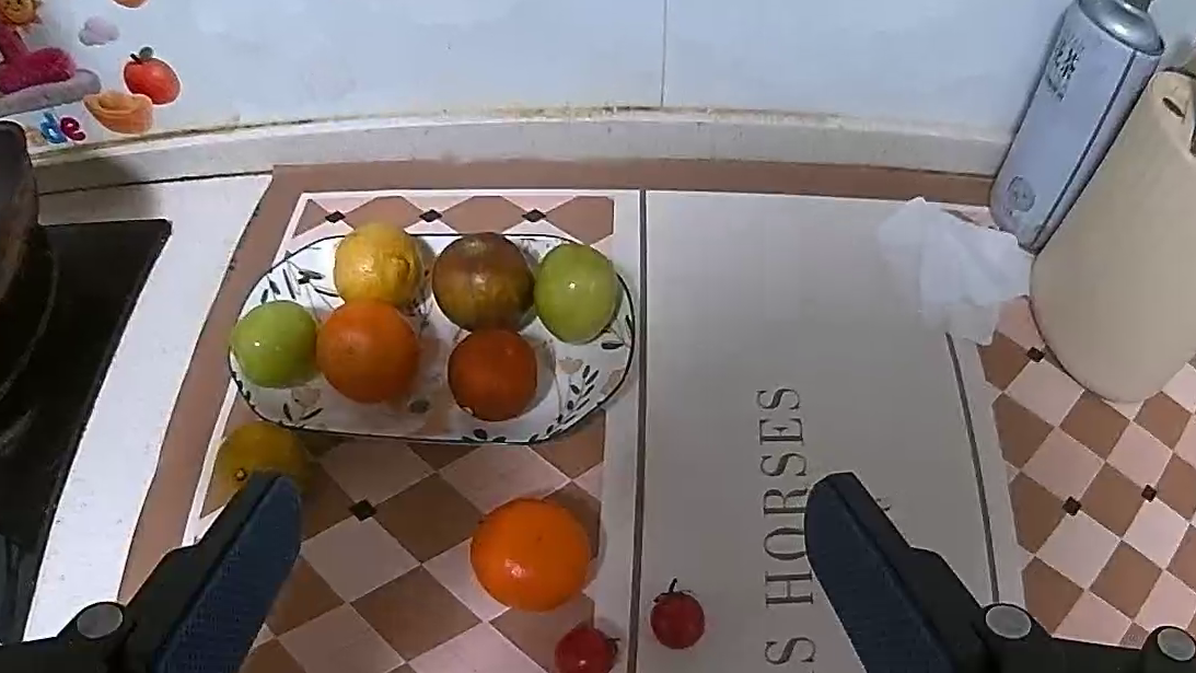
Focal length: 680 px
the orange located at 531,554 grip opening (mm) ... 64
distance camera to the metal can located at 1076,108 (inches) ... 14.1
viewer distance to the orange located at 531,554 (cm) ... 31.8
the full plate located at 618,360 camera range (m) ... 0.406
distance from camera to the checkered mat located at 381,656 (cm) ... 33.2
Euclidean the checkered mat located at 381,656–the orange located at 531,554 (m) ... 0.114
